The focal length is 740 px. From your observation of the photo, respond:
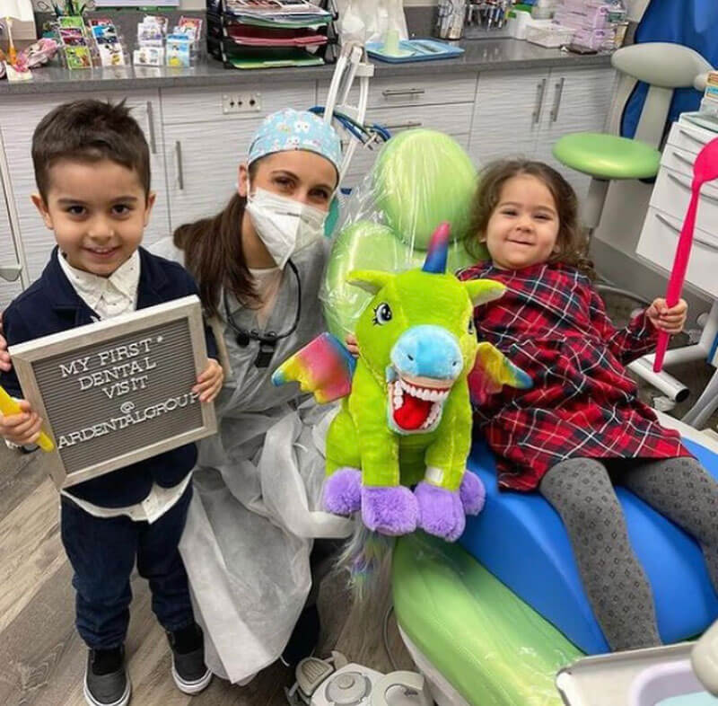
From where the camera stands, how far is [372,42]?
2.96 metres

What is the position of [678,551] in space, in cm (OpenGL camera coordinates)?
(53, -33, -122)

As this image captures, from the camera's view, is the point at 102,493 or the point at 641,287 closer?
the point at 102,493

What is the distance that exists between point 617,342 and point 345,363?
1.91 ft

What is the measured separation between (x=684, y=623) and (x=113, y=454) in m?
0.94

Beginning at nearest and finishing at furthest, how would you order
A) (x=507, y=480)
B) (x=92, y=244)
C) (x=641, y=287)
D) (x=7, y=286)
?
1. (x=92, y=244)
2. (x=507, y=480)
3. (x=7, y=286)
4. (x=641, y=287)

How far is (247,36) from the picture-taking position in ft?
8.43

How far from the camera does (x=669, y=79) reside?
9.09 feet

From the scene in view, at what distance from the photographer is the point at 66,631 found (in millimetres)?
1648

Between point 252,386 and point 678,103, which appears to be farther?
point 678,103

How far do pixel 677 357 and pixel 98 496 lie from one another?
7.31 ft

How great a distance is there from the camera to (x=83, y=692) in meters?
1.53

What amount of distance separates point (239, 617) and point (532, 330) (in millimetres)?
798

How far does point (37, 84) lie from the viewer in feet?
7.36

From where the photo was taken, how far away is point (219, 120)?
8.52ft

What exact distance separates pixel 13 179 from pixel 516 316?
5.84 ft

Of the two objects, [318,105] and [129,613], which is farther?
[318,105]

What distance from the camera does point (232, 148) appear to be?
105 inches

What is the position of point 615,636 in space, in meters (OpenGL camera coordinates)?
(0.38, -0.43, -1.11)

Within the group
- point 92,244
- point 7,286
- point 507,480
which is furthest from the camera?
point 7,286

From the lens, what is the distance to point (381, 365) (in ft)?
3.74

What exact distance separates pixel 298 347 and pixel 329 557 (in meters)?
0.45

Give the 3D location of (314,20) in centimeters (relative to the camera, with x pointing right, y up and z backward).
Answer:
(-16, 119, -264)
